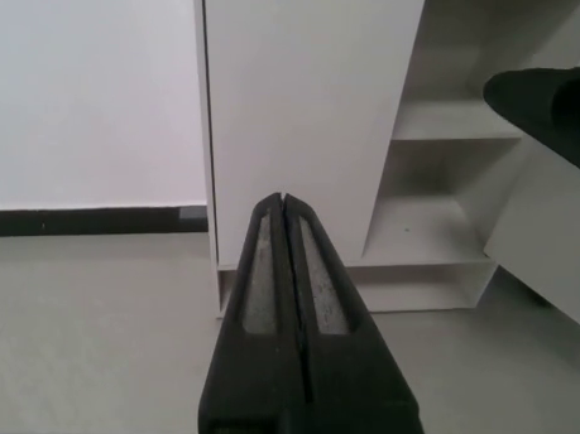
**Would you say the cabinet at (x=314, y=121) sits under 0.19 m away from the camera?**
Nope

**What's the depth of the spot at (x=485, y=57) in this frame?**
0.671 m

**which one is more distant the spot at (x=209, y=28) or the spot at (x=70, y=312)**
The spot at (x=70, y=312)

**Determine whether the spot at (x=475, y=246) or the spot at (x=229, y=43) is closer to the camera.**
The spot at (x=229, y=43)

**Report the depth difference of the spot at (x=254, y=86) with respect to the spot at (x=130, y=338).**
-0.192 m

